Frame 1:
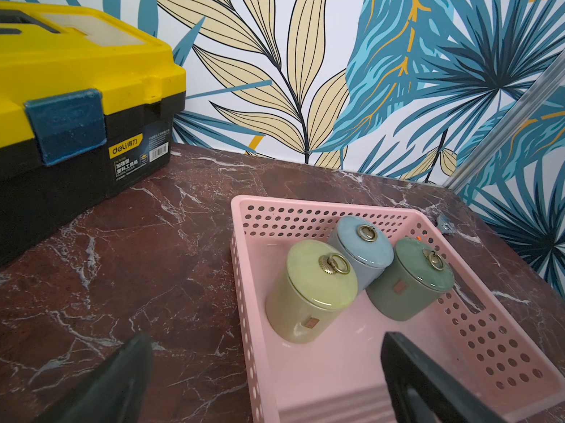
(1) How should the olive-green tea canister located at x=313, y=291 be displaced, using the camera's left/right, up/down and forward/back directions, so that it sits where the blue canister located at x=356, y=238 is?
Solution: 6.8 centimetres right, 3.9 centimetres up and 6.9 centimetres forward.
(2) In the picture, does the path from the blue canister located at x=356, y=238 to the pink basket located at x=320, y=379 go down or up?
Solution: Down.
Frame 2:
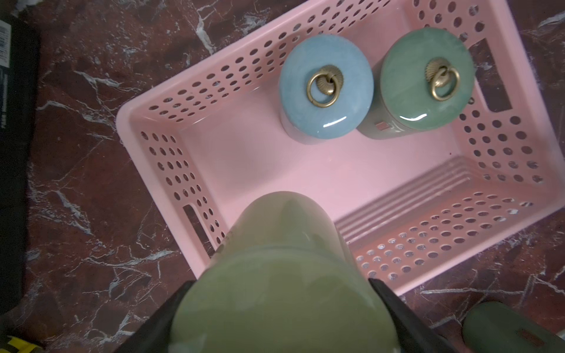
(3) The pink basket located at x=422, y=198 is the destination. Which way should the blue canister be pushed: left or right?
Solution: Right.
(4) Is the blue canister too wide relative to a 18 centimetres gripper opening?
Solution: No.
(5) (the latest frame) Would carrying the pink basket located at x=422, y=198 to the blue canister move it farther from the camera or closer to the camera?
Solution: Closer.
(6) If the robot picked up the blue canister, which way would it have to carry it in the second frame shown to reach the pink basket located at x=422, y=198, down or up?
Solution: Down.
